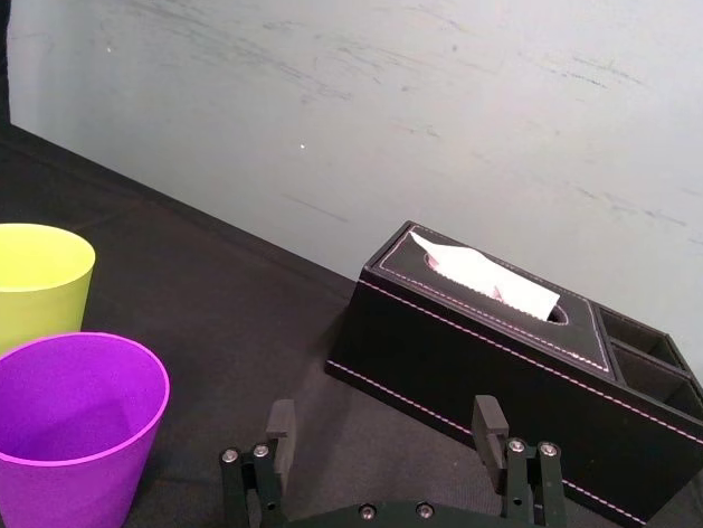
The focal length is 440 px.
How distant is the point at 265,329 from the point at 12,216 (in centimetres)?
24.5

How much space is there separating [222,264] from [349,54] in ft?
1.289

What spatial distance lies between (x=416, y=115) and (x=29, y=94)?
773 mm

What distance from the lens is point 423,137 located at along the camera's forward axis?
641 mm

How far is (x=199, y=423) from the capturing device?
0.859 feet

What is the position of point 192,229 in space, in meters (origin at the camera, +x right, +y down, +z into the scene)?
(-0.164, -0.035, 0.456)

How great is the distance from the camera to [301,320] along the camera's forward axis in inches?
14.99

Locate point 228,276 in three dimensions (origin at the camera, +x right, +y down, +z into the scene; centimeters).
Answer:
(-11.2, 1.2, 40.3)

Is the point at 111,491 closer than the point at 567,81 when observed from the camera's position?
Yes

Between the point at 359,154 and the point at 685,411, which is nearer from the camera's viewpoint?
the point at 685,411

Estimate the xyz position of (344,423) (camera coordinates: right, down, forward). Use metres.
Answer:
(-0.005, 0.108, 0.297)

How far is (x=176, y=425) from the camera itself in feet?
0.838

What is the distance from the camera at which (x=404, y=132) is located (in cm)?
64.9

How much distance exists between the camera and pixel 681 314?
0.606 meters

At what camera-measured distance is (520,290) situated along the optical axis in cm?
31.6

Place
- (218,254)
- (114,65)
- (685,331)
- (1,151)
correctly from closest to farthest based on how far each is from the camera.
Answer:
(218,254)
(1,151)
(685,331)
(114,65)

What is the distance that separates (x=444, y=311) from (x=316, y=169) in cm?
48.5

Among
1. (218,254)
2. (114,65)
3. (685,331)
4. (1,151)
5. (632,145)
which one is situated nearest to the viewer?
(218,254)

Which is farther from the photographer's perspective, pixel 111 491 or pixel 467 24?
pixel 467 24

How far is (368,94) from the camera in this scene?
647 mm

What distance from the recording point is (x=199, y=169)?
79.2cm

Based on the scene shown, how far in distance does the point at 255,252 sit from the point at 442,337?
0.237 metres

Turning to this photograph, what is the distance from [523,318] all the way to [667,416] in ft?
0.325
